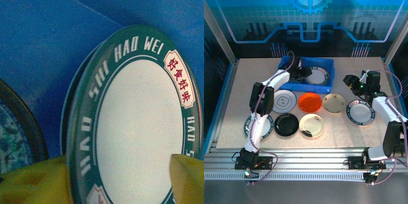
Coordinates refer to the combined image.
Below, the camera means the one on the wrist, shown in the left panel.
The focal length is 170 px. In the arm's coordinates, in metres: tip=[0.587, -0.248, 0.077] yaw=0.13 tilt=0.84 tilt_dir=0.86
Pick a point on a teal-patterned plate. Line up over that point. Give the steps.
Teal-patterned plate: at (3, 132)
Going straight down, the gripper lands at: (100, 153)
Offset right in the picture: about -0.055 m
Offset up in the picture: about 0.017 m
Picture right, in the arm's axes = (cos(yaw), sin(yaw)) = (cos(0.13), sin(0.13)) = (0.992, 0.130)
Picture up, in the arm's axes = (-sin(yaw), cos(yaw)) = (-0.130, 0.992)
Move = offset right * picture right + offset up * picture up = -0.055 * (0.992, 0.130) + 0.017 * (-0.130, 0.992) = (-0.057, 0.010) m
Goal = tip + move = (0.587, -0.248) + (-0.057, 0.010) = (0.530, -0.238) m
Distance to move = sqrt((-0.057)^2 + 0.010^2) = 0.058 m
Lined up before the move (within 0.02 m)? 0.058 >= 0.02, so no
